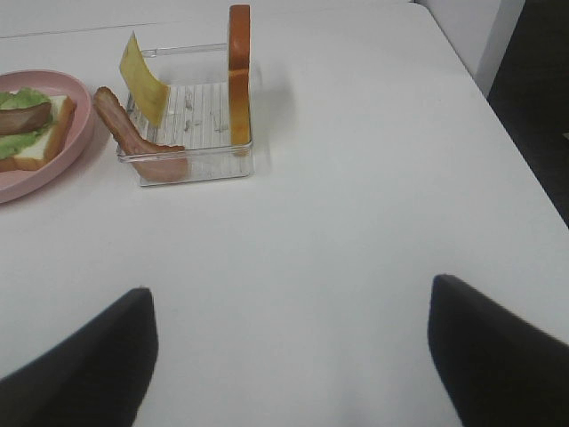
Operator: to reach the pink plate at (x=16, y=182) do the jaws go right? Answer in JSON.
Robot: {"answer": false}
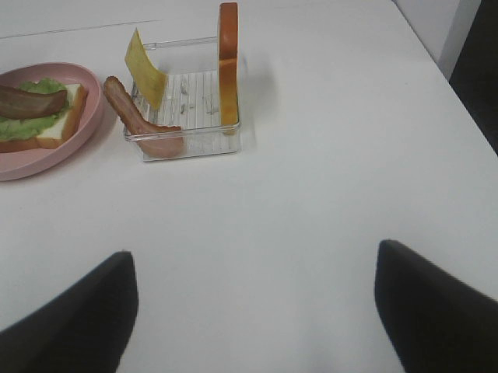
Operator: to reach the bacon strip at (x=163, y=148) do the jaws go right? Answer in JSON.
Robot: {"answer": false}
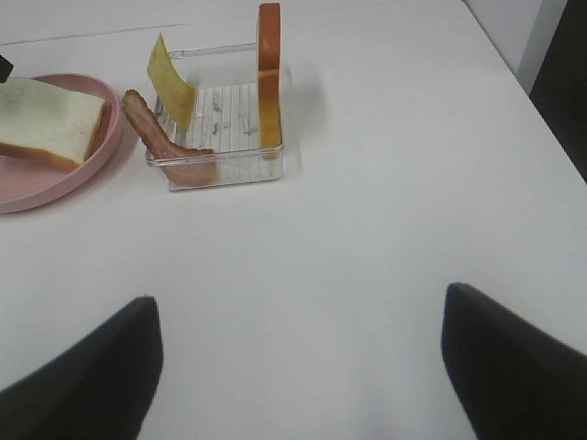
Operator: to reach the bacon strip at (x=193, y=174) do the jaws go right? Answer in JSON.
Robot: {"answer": false}
